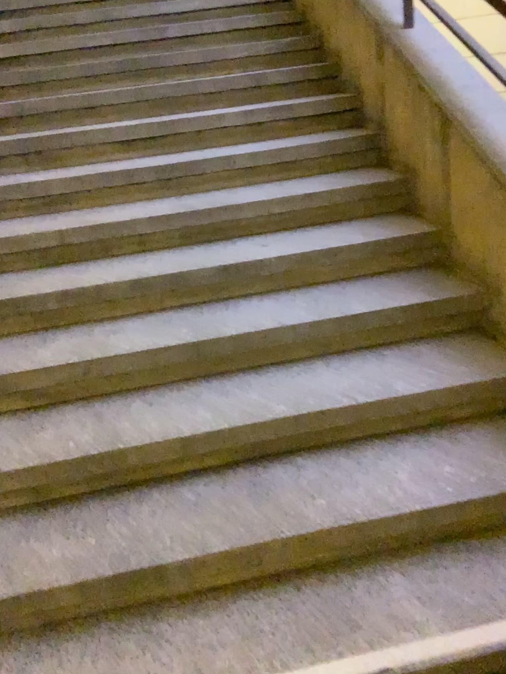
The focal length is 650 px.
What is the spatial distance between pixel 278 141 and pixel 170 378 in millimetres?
1464

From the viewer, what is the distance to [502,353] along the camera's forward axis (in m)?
2.13

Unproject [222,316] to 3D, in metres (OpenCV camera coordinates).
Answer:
(-0.11, -0.07, 2.30)

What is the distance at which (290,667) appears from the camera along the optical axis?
1496 millimetres

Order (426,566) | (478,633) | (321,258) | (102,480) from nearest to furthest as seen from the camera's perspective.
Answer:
(478,633)
(426,566)
(102,480)
(321,258)

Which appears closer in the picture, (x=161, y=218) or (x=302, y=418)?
(x=302, y=418)

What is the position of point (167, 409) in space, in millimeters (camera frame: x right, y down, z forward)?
(-266, 224, 2043)

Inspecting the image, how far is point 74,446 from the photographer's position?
191 cm

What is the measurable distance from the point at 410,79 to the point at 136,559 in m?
1.99

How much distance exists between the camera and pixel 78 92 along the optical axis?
11.3 ft

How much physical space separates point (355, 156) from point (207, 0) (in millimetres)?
1930

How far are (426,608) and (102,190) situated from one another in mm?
2124

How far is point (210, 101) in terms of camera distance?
3.31m

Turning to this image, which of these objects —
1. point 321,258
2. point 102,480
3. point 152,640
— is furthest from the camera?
point 321,258

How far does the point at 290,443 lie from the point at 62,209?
4.90ft

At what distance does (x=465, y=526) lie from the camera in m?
1.82

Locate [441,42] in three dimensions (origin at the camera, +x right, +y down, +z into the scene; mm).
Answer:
(758, -1183, 2569)

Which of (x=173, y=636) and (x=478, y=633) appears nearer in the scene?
(x=478, y=633)

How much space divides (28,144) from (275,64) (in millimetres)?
1393

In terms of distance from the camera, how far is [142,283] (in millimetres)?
2399

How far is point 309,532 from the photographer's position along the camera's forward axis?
1.72m

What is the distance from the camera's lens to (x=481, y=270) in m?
2.23
